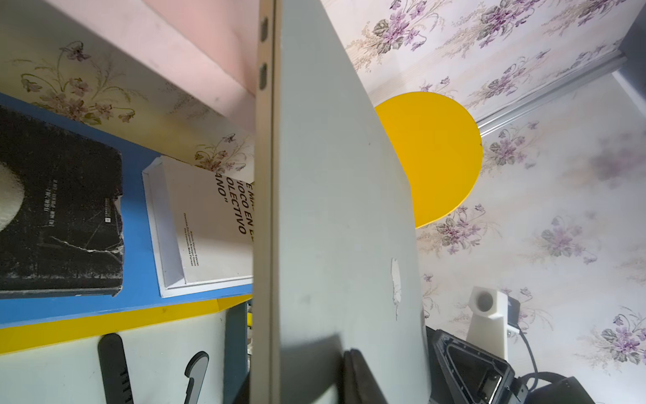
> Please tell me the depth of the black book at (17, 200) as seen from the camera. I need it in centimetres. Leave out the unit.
21.6
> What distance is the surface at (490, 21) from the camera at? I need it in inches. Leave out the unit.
18.9
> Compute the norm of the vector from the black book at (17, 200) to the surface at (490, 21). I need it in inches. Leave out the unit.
25.7
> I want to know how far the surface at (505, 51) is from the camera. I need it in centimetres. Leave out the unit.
56.4
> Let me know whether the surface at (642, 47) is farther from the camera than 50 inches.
no
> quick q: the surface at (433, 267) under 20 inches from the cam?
no
